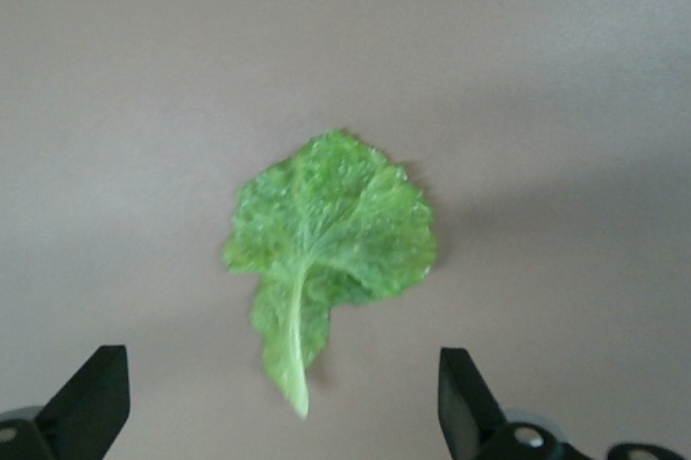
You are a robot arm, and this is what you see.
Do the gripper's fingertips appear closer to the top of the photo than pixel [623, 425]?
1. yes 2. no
1

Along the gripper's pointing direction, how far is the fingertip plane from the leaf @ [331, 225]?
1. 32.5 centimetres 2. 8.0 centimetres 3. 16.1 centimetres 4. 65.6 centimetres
3

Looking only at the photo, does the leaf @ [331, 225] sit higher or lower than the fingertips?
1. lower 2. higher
2

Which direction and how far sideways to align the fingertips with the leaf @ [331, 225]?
right 1.9 centimetres

